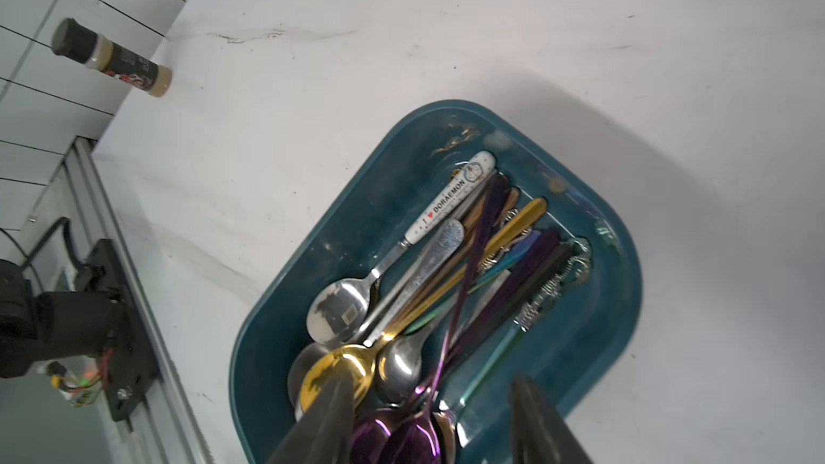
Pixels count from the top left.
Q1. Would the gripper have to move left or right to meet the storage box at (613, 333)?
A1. right

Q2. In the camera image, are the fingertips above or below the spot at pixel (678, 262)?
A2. below

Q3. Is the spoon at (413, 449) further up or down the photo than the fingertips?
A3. down

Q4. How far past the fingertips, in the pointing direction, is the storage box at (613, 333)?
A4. 0.051 m

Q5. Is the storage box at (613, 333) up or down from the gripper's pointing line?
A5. down

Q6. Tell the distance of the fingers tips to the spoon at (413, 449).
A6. 0.155 m

